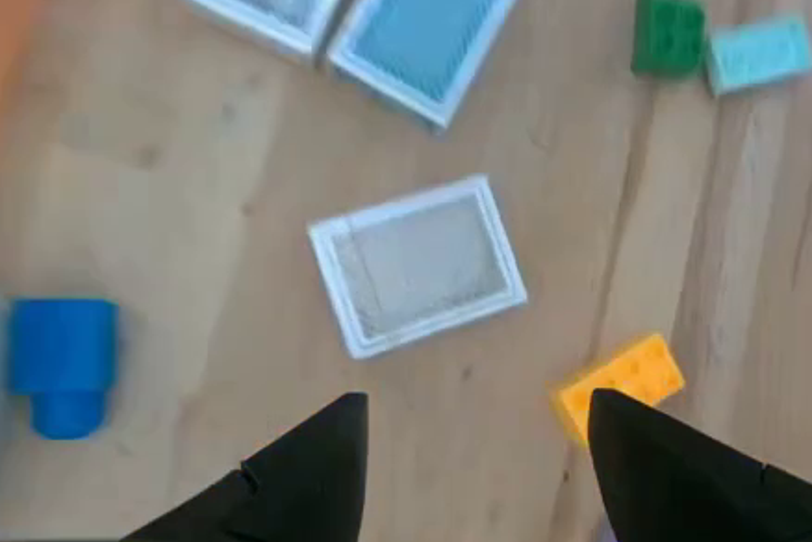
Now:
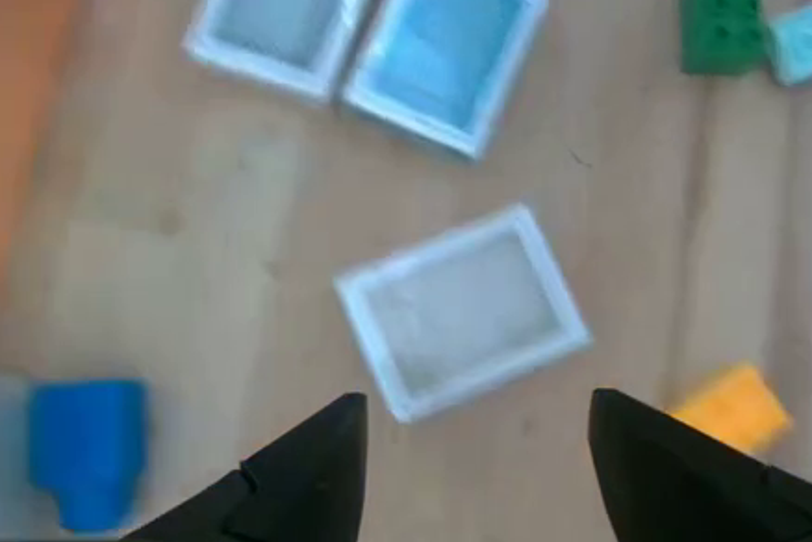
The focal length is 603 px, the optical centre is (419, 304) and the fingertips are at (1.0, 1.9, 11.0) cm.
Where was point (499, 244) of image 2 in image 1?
[458, 207]
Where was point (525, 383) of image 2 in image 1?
[470, 333]
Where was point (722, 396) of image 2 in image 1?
[632, 359]
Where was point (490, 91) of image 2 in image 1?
[463, 67]
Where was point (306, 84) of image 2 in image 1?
[293, 39]
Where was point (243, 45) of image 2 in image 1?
out of view
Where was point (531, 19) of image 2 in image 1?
[505, 4]
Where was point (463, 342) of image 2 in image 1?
[417, 293]
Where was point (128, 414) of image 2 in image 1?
[103, 333]
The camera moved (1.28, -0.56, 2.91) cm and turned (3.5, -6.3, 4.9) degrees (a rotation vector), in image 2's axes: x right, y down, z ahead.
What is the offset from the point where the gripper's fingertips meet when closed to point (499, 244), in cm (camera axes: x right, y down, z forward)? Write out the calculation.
In image 1: (458, 207)
Lens distortion: small
Without the rotation = (458, 207) rotated by (-3.5, 6.3, -4.9) degrees = (518, 238)
Disparity in x = 518 − 499 = 19 px
Pixels from centre = 518 − 419 = 99 px
Depth = (focal length × move right − pixels from centre × move ahead) / disparity = (603 × 1.28 − 99 × 2.91) / 19 = (771.84 − 288.09) / 19 = 483.75 / 19 = 25.5 cm
Right of the camera = (x − centre x) × depth / focal length = (499 − 419) × 25.5 / 603 = 3.4 cm
Down from the camera = (y − centre y) × depth / focal length = (244 − 304) × 25.5 / 603 = -2.5 cm
Offset = (right, down, depth) − fingertips = (3.4, -2.5, 25.5) − (1.0, 1.9, 11.0) = (2.4, -4.4, 14.5) cm
Between the fingers? no
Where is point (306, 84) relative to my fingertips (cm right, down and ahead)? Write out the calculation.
In image 1: (293, 39)
Lens distortion: small
Without the rotation = (293, 39) rotated by (-3.5, 6.3, -4.9) degrees = (343, 95)
Disparity in x = 343 − 306 = 37 px
Pixels from centre = 343 − 419 = -76 px
Depth = (focal length × move right − pixels from centre × move ahead) / disparity = (603 × 1.28 − (-76) × 2.91) / 37 = (771.84 − (-221.16)) / 37 = 993 / 37 = 26.8 cm
Right of the camera = (x − centre x) × depth / focal length = (306 − 419) × 26.8 / 603 = -5.0 cm
Down from the camera = (y − centre y) × depth / focal length = (84 − 304) × 26.8 / 603 = -9.8 cm
Offset = (right, down, depth) − fingertips = (-5.0, -9.8, 26.8) − (1.0, 1.9, 11.0) = (-6.0, -11.7, 15.8) cm
Between the fingers? no
